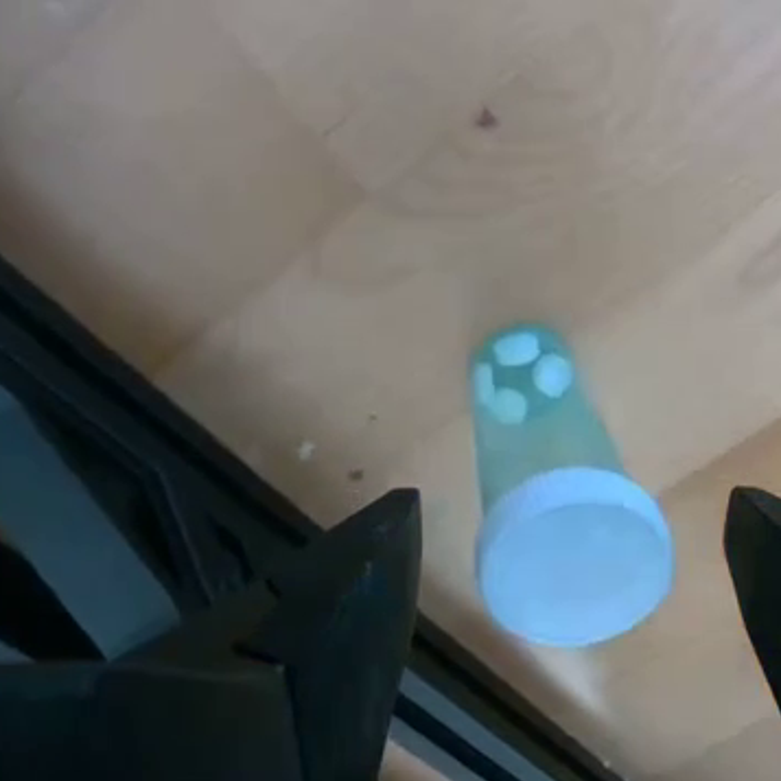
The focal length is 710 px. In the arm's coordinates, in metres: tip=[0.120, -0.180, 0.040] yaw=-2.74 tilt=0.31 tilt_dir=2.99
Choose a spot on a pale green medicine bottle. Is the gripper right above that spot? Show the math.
Pale green medicine bottle: pixel (545, 493)
Spot straight below the gripper: (563, 525)
Error right in the image ≈ -0.006 m
Error up in the image ≈ 0.014 m
Image right, in the arm's axes = (cos(yaw), sin(yaw)) = (cos(-2.74), sin(-2.74)) = (-0.920, -0.391)
Image up, in the arm's axes = (-sin(yaw), cos(yaw)) = (0.391, -0.920)
Move = error right · image right + error up · image up = -0.006 · (-0.920, -0.391) + 0.014 · (0.391, -0.920) = (0.011, -0.011) m
Goal = tip + move = (0.120, -0.180) + (0.011, -0.011) = (0.131, -0.191) m
Distance to move = √(0.011² + (-0.011)²) = 0.016 m
Lined up (within 0.02 m)? 0.016 < 0.02, so yes
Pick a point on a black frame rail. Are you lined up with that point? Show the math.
Black frame rail: pixel (33, 504)
Spot straight below the gripper: (563, 525)
Error right in the image ≈ -0.080 m
Error up in the image ≈ 0.003 m
Image right, in the arm's axes = (cos(yaw), sin(yaw)) = (cos(-2.74), sin(-2.74)) = (-0.920, -0.391)
Image up, in the arm's axes = (-sin(yaw), cos(yaw)) = (0.391, -0.920)
Move = error right · image right + error up · image up = -0.080 · (-0.920, -0.391) + 0.003 · (0.391, -0.920) = (0.075, 0.029) m
Goal = tip + move = (0.120, -0.180) + (0.075, 0.029) = (0.195, -0.151) m
Distance to move = √(0.075² + 0.029²) = 0.080 m
Lined up (within 0.02 m)? 0.080 ≥ 0.02, so no
